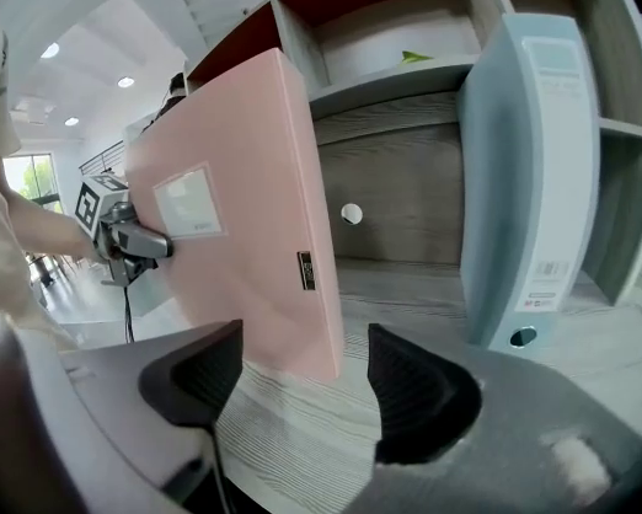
Give me the depth of the spot at pixel 316,380. Measure in cm.
about 21.5 centimetres

the spot at pixel 321,112 vs the spot at pixel 450,212, which is further away
the spot at pixel 450,212

Quick one: depth of the spot at pixel 408,160 in cm?
about 30.9 centimetres

please estimate depth for the spot at pixel 381,342
Measure in cm.
about 8.0 centimetres

